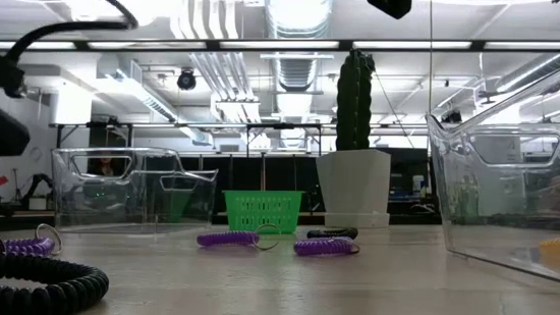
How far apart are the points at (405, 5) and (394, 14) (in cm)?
1.7
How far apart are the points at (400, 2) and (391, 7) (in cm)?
3.1
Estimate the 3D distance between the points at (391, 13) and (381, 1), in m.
0.03
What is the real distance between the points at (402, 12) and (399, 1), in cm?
1.8
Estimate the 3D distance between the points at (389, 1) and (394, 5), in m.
0.008
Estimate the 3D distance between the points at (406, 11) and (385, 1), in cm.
3.1
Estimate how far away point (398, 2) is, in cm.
38.1
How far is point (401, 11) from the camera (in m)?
0.39
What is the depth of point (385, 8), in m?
0.41
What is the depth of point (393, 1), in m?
0.41
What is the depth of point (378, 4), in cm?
41.5
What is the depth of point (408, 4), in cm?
38.9
